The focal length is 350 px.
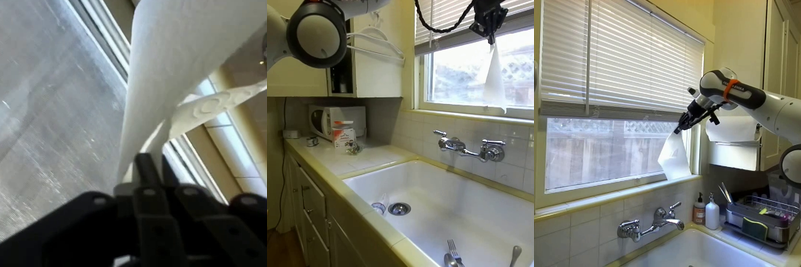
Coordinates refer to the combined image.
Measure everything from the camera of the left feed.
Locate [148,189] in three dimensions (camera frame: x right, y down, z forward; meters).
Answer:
(0.005, 0.020, 0.129)

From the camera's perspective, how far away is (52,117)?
446 mm

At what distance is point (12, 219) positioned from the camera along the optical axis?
1.315ft

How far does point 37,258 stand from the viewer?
9.0 cm

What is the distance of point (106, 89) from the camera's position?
508 mm

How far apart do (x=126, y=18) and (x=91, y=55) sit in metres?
0.072

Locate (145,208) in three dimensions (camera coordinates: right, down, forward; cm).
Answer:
(0.4, 2.5, 11.7)

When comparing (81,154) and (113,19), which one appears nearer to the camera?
(113,19)

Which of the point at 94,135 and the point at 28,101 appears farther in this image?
the point at 94,135

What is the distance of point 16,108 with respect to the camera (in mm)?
412

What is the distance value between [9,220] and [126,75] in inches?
9.17

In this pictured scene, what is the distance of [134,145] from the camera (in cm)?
16.9

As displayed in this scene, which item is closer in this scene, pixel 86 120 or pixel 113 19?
pixel 113 19

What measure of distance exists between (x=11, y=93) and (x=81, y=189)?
15.8 cm

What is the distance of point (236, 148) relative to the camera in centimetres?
52.7

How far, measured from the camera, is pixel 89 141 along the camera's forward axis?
484mm

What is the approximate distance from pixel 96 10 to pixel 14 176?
0.718ft
